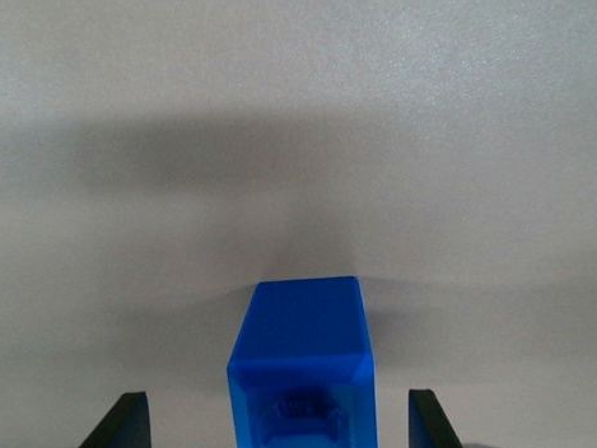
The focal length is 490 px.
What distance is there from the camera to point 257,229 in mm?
210

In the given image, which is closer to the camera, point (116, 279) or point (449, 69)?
point (449, 69)

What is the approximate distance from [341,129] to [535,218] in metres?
0.090

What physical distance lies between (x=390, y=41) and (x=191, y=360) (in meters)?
0.163

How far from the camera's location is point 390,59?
0.625ft

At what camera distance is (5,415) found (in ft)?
0.781

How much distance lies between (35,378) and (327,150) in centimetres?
17.3

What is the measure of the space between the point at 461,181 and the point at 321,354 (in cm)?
9.8

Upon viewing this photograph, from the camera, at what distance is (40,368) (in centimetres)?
23.1

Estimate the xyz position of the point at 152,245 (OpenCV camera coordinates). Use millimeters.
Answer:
(-63, 9, 214)

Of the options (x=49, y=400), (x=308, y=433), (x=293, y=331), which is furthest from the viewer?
(x=49, y=400)

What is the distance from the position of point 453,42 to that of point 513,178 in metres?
0.060

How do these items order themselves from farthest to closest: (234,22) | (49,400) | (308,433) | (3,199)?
(49,400), (3,199), (234,22), (308,433)

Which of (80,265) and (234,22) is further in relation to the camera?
(80,265)

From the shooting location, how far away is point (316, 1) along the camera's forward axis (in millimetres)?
187

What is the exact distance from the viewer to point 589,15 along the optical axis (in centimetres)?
18.3

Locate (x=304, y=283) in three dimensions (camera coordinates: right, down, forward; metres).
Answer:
(0.003, 0.025, 0.210)

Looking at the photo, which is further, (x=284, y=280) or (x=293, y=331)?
(x=284, y=280)

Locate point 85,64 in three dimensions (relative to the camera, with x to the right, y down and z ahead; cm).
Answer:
(-8.4, -6.4, 19.6)

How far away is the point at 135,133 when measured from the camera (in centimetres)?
20.2

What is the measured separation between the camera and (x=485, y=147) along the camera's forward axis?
0.197m

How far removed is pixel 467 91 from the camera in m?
0.192

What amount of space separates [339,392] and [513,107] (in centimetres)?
13.0
